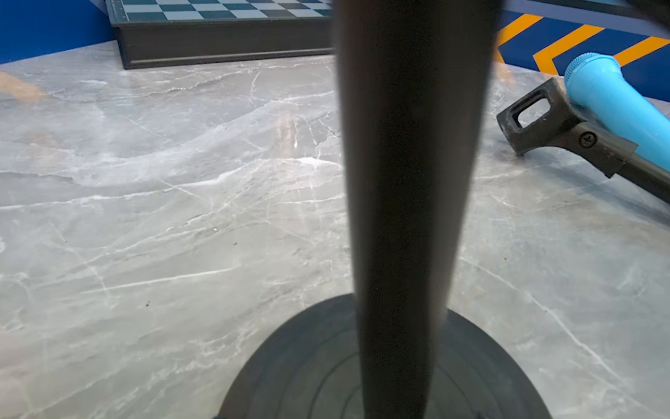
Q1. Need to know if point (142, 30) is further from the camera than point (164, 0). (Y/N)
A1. N

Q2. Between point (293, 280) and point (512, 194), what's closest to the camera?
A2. point (293, 280)

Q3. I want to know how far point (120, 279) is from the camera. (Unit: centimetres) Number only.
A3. 16.9

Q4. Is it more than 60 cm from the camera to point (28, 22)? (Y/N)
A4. N

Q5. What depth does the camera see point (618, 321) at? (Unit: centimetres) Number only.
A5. 16.1

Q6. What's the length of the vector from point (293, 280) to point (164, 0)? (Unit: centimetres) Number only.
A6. 42.9

